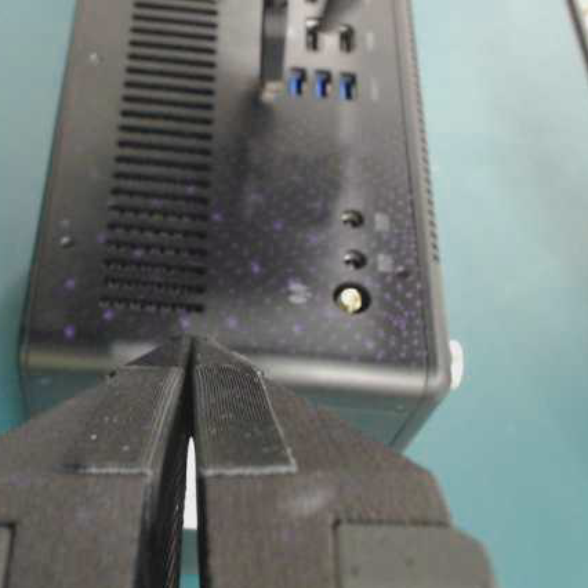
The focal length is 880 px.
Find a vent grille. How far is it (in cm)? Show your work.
Position in the image: (160, 196)
Endpoints: (115, 152), (212, 158)
Apparent span = sqrt((212 - 115)^2 + (158 - 152)^2) = 97 px
Physical span: about 2.9 cm
Distance = focal length * physical span / apparent span = 880 * 2.9 / 97 = 26.3 cm
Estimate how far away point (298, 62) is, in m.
0.291
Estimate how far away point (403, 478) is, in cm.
8.7
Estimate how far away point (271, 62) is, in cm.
27.1
